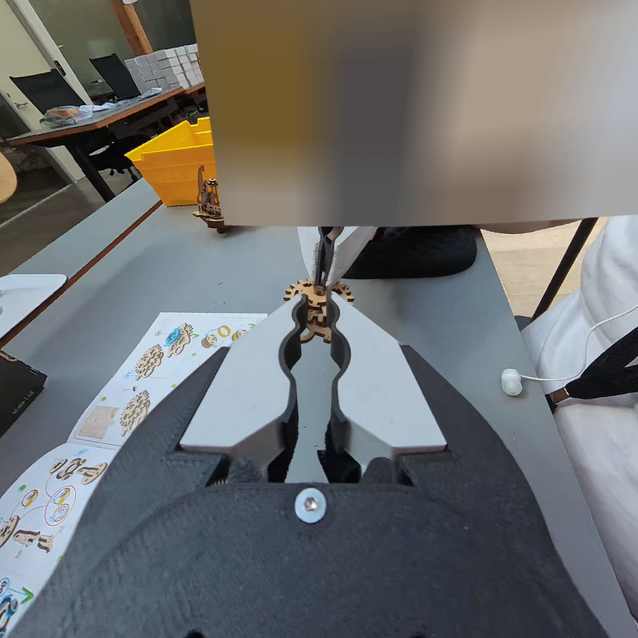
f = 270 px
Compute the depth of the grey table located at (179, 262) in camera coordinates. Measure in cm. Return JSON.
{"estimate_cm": 40.6}
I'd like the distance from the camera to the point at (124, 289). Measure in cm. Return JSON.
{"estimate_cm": 38.1}
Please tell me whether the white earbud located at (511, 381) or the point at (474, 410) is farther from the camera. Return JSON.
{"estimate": "white earbud located at (511, 381)"}
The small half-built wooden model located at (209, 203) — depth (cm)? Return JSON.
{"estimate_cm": 40.9}
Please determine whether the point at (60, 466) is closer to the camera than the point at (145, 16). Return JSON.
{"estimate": true}
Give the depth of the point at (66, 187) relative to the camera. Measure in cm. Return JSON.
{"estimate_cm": 383.0}
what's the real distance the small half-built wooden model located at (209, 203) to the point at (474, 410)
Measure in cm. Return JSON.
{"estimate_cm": 44.4}
